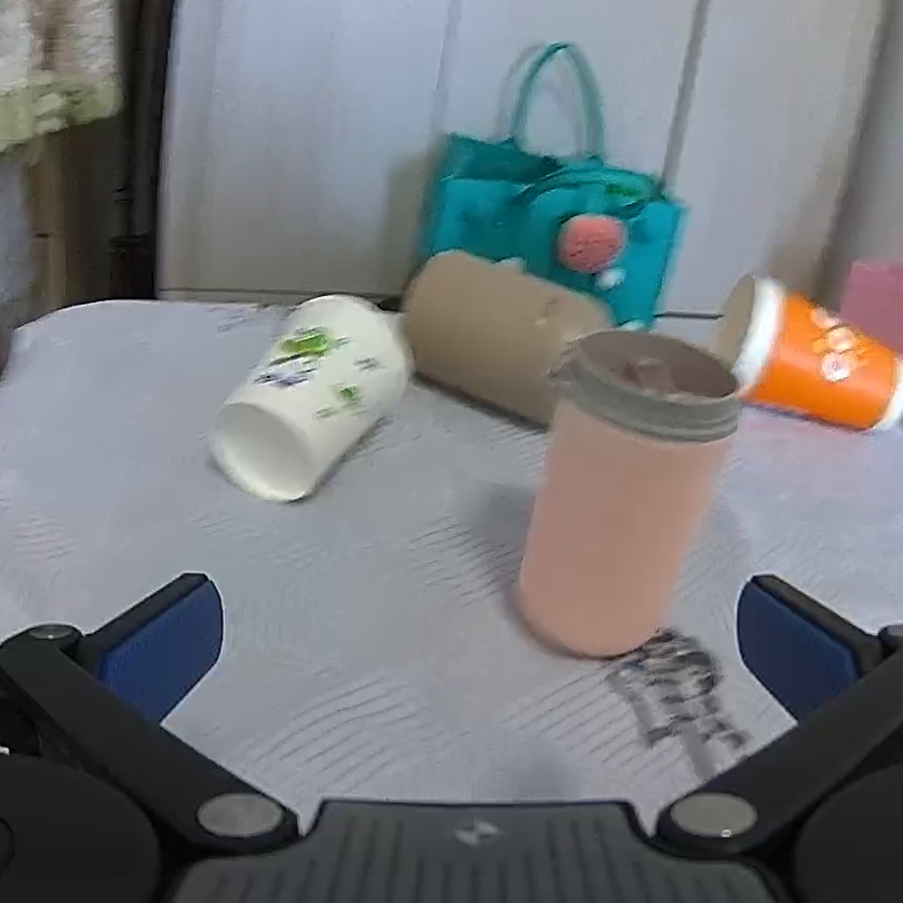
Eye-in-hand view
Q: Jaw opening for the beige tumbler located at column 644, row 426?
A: Approx. 0.056 meters.
